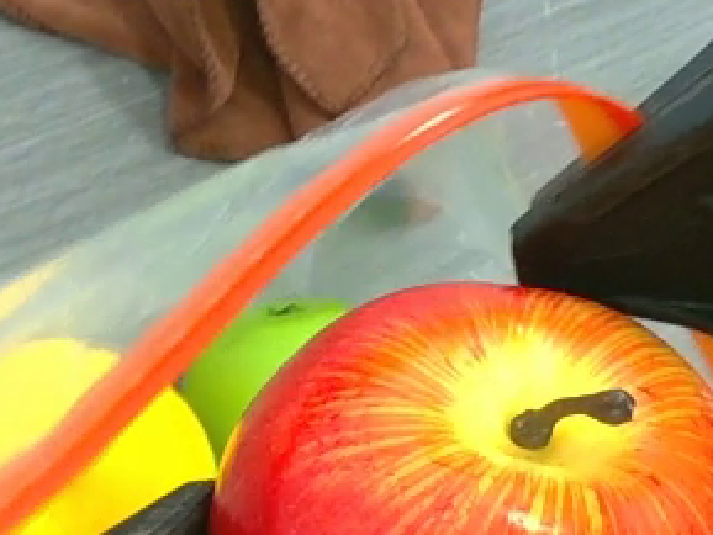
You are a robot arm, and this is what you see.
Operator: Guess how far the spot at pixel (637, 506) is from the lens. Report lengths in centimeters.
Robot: The camera is 10.6 centimeters from the spot at pixel (637, 506).
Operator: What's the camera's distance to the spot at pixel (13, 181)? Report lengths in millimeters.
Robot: 386 millimeters, roughly.
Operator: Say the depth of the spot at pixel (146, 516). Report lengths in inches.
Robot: 5.2 inches.
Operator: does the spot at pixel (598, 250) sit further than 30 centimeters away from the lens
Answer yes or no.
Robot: no
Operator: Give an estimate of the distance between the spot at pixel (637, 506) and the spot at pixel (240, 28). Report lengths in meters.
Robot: Roughly 0.336 meters in a straight line.
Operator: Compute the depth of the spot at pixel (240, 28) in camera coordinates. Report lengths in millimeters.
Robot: 410 millimeters.
